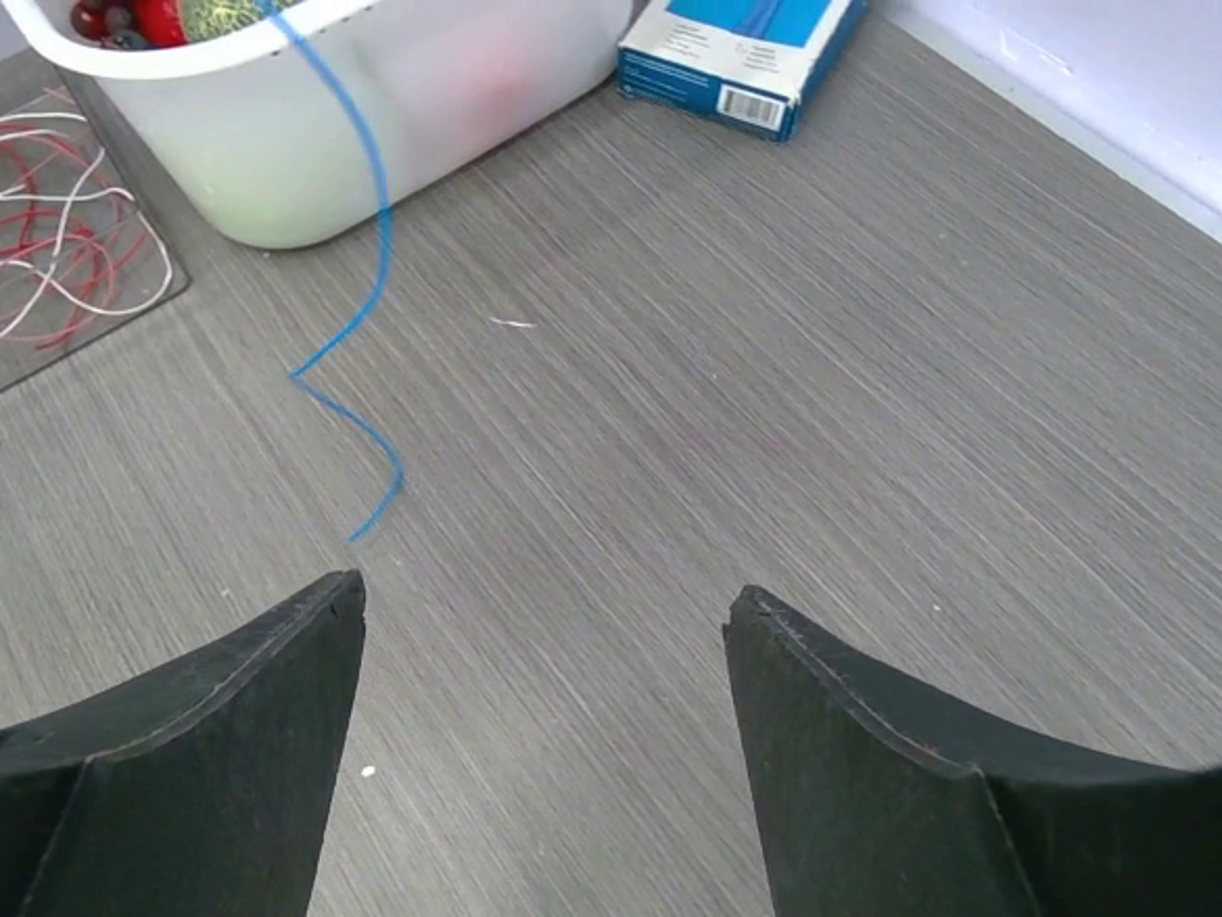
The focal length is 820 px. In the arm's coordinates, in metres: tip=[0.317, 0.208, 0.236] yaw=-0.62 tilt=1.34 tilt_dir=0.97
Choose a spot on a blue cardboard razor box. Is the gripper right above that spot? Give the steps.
Blue cardboard razor box: pixel (746, 63)
Going straight down, the gripper lands at: (581, 778)
Offset right in the image ≈ 0.099 m
Offset up in the image ≈ 0.388 m
Image right, in the arm's axes = (cos(yaw), sin(yaw)) = (cos(-0.62), sin(-0.62)) = (0.814, -0.581)
Image up, in the arm's axes = (-sin(yaw), cos(yaw)) = (0.581, 0.814)
Move = offset right × image right + offset up × image up = 0.099 × (0.814, -0.581) + 0.388 × (0.581, 0.814) = (0.306, 0.258) m
New position = tip + move = (0.317, 0.208) + (0.306, 0.258) = (0.623, 0.466) m
Distance to move = √(0.306² + 0.258²) = 0.400 m
Lined up (within 0.02 m)? 0.400 ≥ 0.02, so no
